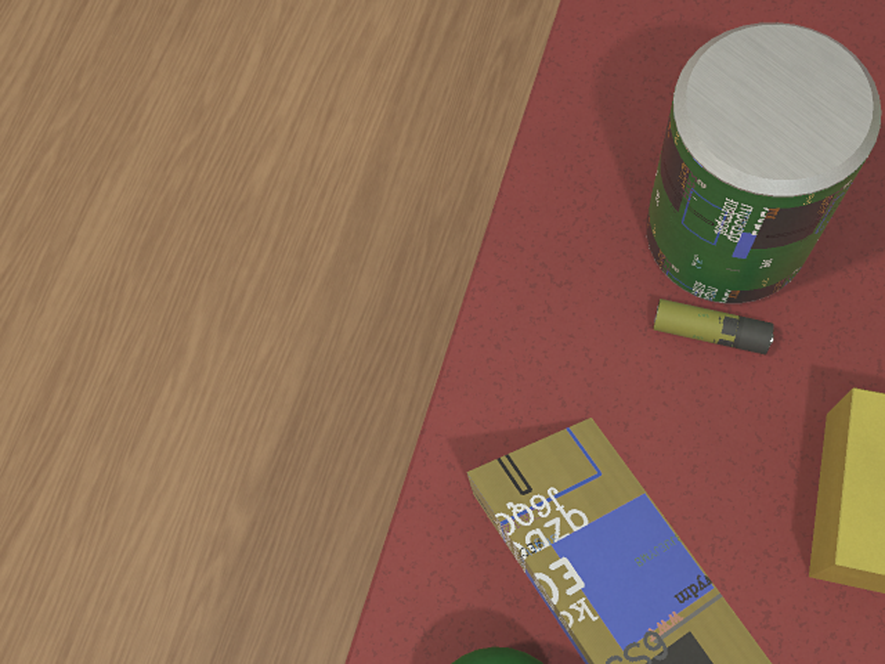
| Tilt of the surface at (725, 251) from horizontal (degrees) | 90 |
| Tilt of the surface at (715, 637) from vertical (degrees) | 54 |
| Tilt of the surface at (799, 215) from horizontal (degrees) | 90 |
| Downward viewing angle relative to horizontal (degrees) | 69 |
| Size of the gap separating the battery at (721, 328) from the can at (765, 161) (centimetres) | 0.6 |
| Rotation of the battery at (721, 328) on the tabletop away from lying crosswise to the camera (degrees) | 16 |
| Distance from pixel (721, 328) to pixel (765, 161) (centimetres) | 10.0 |
